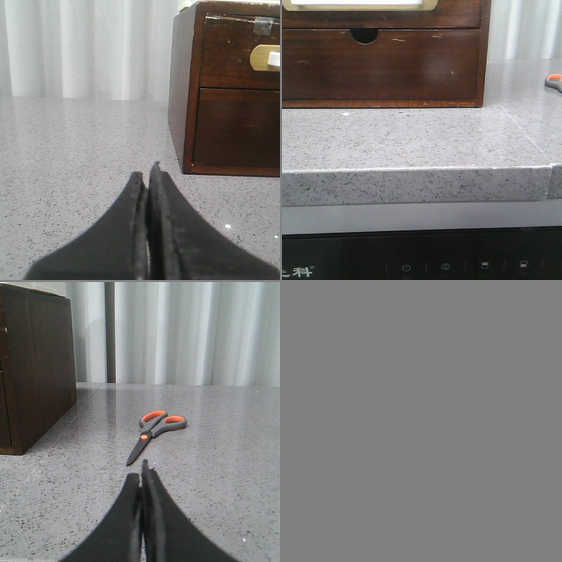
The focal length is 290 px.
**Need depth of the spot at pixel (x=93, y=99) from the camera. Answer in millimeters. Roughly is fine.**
797

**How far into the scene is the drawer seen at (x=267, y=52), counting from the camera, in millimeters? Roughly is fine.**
316

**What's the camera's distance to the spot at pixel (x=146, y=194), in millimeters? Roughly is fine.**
121

